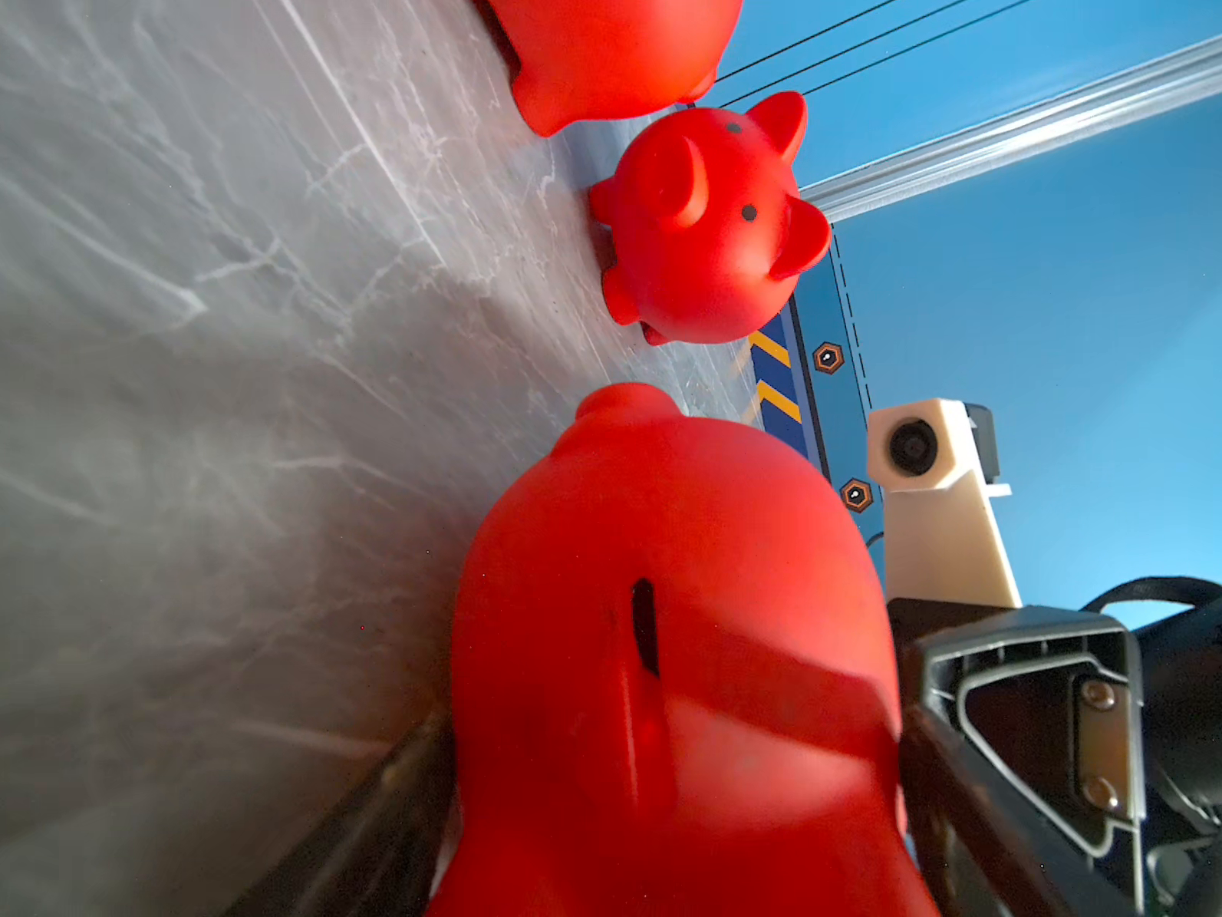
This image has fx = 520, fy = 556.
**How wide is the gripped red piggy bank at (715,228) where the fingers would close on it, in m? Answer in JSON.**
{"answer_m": 0.092}

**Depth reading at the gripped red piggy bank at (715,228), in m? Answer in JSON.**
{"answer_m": 0.223}

